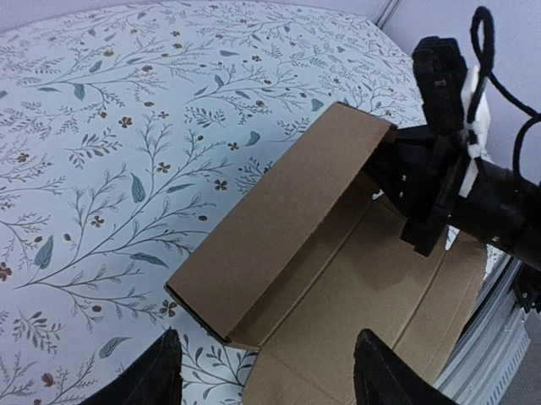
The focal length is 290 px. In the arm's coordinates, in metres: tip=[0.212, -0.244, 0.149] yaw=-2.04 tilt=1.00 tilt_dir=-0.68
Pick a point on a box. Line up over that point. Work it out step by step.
Box: pixel (307, 266)
Where the gripper would land: (213, 348)
Offset right in the picture ≈ 0.065 m
Offset up in the picture ≈ 0.066 m
Picture right, in the arm's axes = (cos(yaw), sin(yaw)) = (cos(-2.04), sin(-2.04)) = (-0.452, -0.892)
Picture up, in the arm's axes = (-sin(yaw), cos(yaw)) = (0.892, -0.452)
Move = offset right × picture right + offset up × picture up = 0.065 × (-0.452, -0.892) + 0.066 × (0.892, -0.452) = (0.029, -0.088) m
New position = tip + move = (0.212, -0.244) + (0.029, -0.088) = (0.241, -0.332) m
Distance to move = √(0.029² + (-0.088)²) = 0.093 m
Lined up before moving (within 0.02 m)? 0.093 ≥ 0.02, so no
